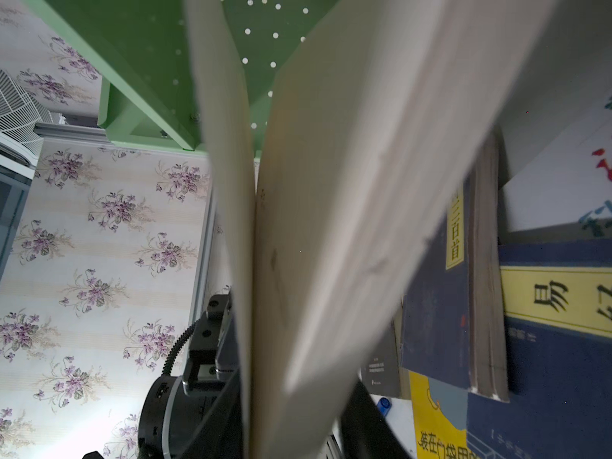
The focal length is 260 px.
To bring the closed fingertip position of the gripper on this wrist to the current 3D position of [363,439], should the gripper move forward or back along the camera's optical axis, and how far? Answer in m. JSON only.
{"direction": "back", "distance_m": 0.038}

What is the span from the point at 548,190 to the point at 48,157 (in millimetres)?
1136

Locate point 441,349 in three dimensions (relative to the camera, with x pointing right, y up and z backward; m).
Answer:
(0.103, -0.085, -0.204)

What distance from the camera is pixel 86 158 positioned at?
2.520 ft

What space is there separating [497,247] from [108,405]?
2.947 feet

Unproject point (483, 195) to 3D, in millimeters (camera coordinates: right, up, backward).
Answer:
(132, 24, -202)

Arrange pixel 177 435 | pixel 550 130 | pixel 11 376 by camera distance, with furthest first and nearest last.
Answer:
pixel 11 376 > pixel 177 435 > pixel 550 130

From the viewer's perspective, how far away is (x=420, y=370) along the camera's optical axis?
0.762 feet

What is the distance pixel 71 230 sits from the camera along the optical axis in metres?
0.720

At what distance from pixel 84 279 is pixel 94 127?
1.474ft

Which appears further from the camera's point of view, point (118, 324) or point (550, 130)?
point (118, 324)

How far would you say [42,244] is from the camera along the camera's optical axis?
70.0 cm

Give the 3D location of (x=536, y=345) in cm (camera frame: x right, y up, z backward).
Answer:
(13.0, -6.2, -15.5)

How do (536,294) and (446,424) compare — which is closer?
(536,294)

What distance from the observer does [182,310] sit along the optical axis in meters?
0.719

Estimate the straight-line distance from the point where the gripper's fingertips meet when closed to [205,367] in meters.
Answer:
0.116

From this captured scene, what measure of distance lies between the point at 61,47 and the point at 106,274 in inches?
21.33

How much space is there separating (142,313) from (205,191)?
14.91 inches

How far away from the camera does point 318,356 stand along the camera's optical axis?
56mm

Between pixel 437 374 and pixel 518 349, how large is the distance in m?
0.060

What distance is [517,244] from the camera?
0.574ft

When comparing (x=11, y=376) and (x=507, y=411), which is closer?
(x=507, y=411)

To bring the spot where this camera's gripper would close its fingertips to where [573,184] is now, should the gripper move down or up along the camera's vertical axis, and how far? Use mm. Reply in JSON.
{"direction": "up", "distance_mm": 74}

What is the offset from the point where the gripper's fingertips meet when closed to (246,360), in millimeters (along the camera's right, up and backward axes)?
(-10, 15, 22)

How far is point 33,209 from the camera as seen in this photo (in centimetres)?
71.6

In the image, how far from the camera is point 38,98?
2.362 ft

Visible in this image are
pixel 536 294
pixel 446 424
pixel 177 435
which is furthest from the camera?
pixel 446 424
